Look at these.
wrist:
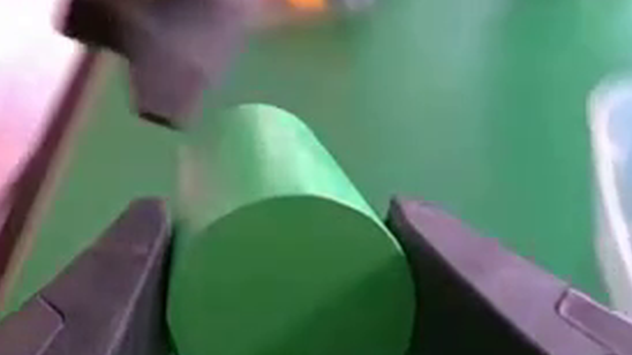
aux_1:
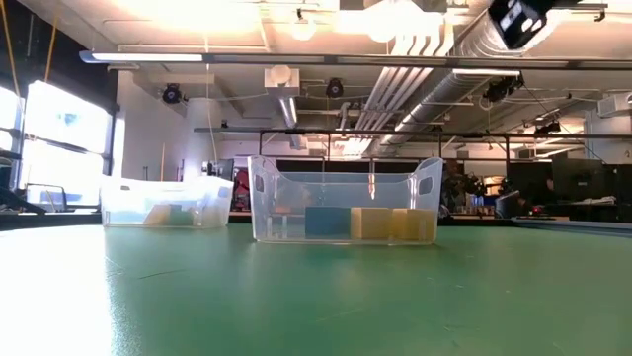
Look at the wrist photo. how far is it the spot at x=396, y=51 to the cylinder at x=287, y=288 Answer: 0.425 meters
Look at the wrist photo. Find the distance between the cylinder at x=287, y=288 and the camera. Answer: 0.092 meters
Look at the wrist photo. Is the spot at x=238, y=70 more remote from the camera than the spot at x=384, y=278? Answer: Yes
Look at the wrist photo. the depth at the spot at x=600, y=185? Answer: 0.317 meters
